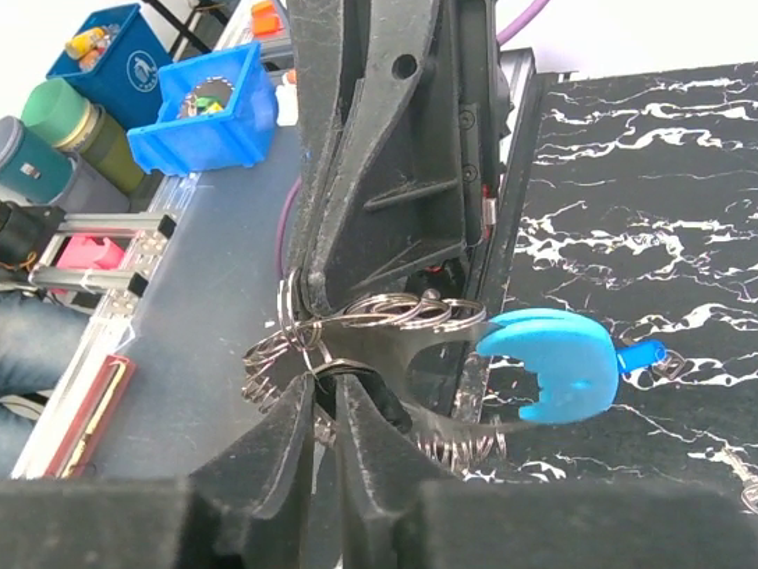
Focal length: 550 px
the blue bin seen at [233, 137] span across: 237 millimetres
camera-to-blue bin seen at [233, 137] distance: 813 millimetres
